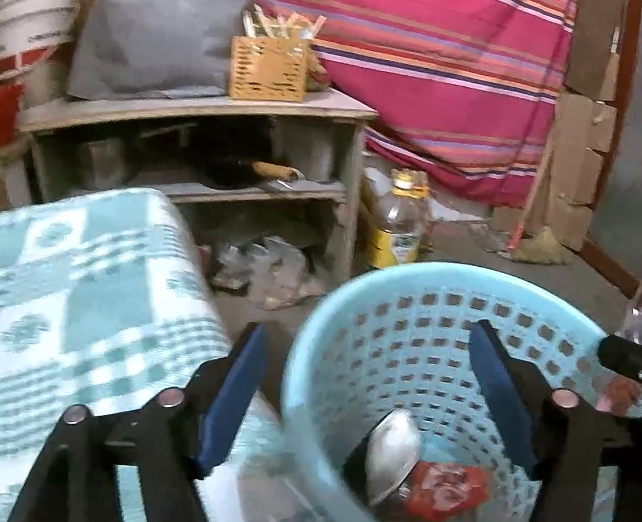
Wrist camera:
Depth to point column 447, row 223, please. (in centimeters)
Approximately 147 centimeters.
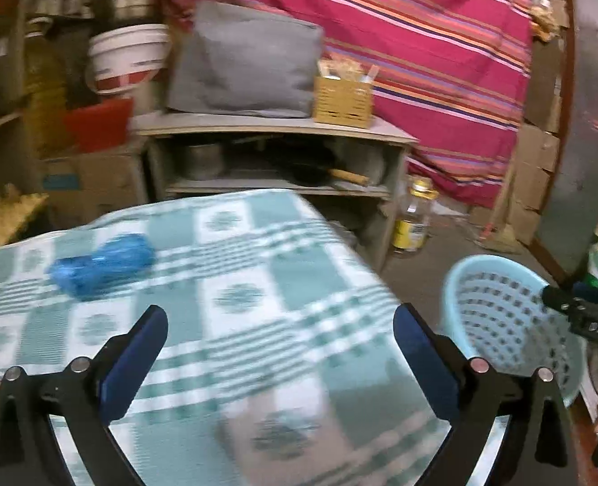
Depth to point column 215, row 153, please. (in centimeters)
Approximately 81 centimeters.
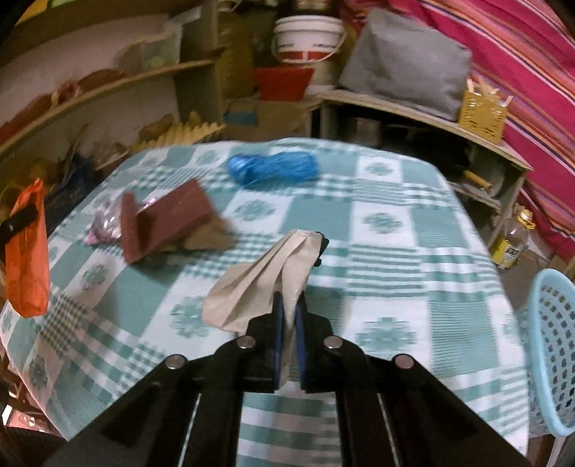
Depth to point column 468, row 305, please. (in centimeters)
Approximately 17 centimeters.
